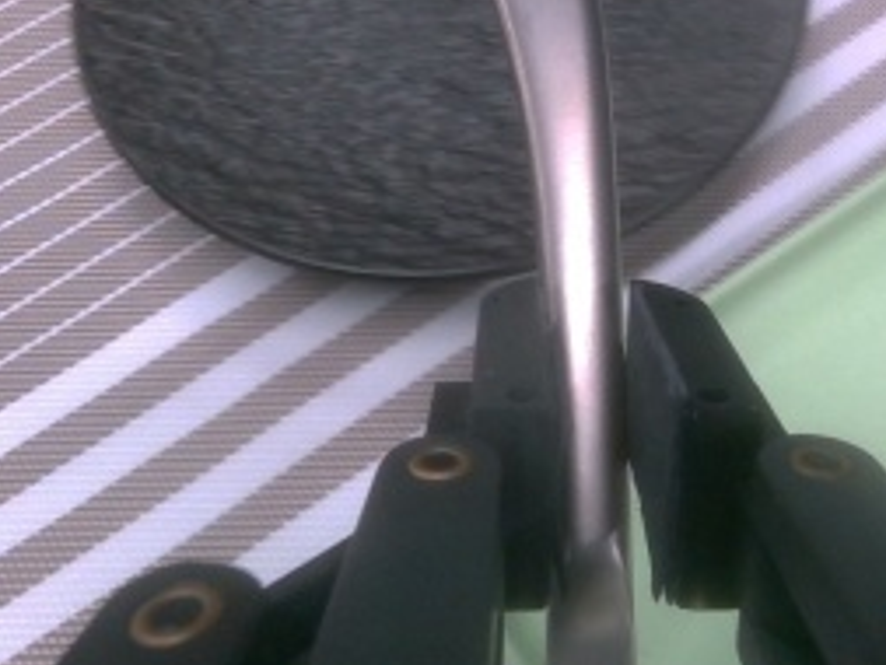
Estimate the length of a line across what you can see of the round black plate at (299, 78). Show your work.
Actual size ≈ 18.5 cm
Edges: (85, 77), (782, 77)
Size in pixels = 782 − 85 = 697 px
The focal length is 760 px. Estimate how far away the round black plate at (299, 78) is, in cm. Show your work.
Depth = focal length × actual size ÷ size in pixels = 760 × 18.5 ÷ 697 = 20.2 cm
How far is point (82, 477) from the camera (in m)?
0.184
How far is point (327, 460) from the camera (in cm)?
18.6
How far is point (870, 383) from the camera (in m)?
0.188
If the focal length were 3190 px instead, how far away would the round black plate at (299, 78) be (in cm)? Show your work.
Depth = focal length × actual size ÷ size in pixels = 3190 × 18.5 ÷ 697 = 84.7 cm
